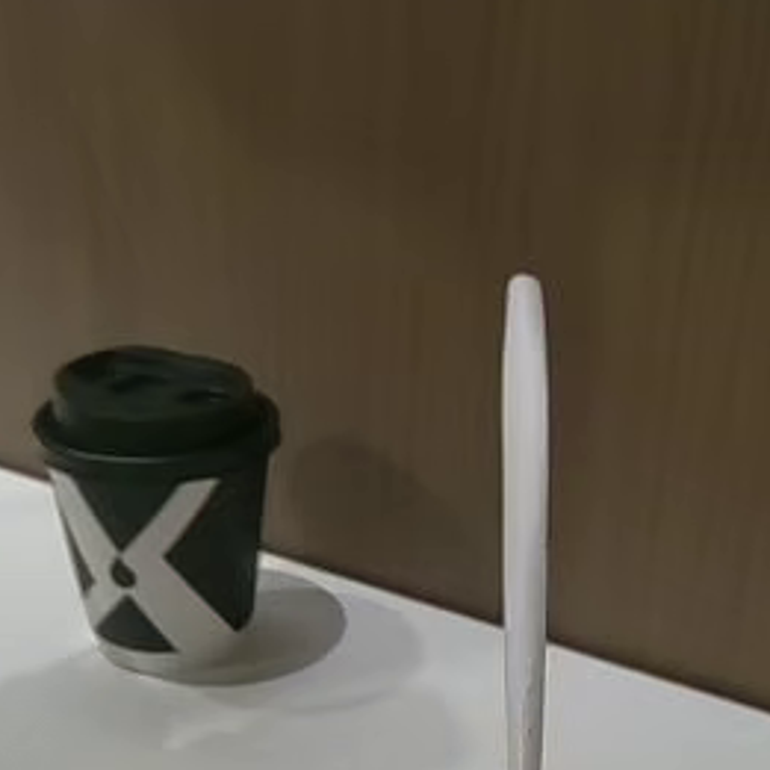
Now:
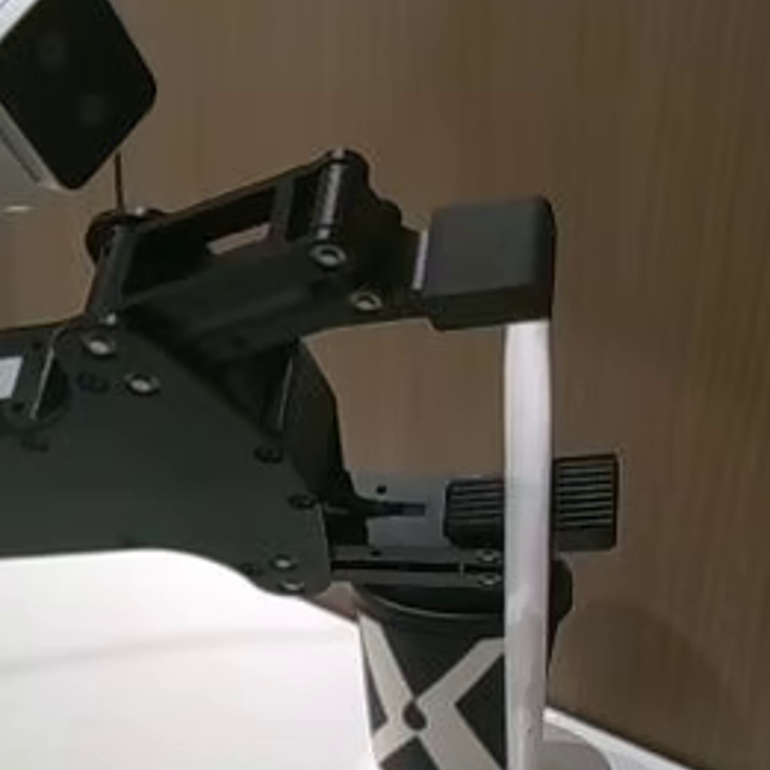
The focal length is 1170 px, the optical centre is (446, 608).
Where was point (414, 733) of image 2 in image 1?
[124, 591]
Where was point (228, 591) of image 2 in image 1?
out of view
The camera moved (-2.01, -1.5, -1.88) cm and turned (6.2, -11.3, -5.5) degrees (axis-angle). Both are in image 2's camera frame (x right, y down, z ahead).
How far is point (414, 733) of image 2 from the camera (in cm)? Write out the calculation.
Match in image 1: (124, 591)
Lens distortion: small
Corrected for the turn = (124, 591) rotated by (-6.2, 11.3, 5.5) degrees = (359, 698)
Disparity in x = 359 − 414 = -55 px
Pixels from centre = 359 − 446 = -87 px
Depth = (focal length × move right − pixels from centre × move ahead) / disparity = (1170 × (-2.01) − (-87) × (-1.88)) / (-55) = (-2351.7 − 163.56) / (-55) = -2515.26 / (-55) = 45.7 cm
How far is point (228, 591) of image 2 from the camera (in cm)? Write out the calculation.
Match in image 1: out of view, so can't triangulate
Depth by eye ≈ 67.2 cm
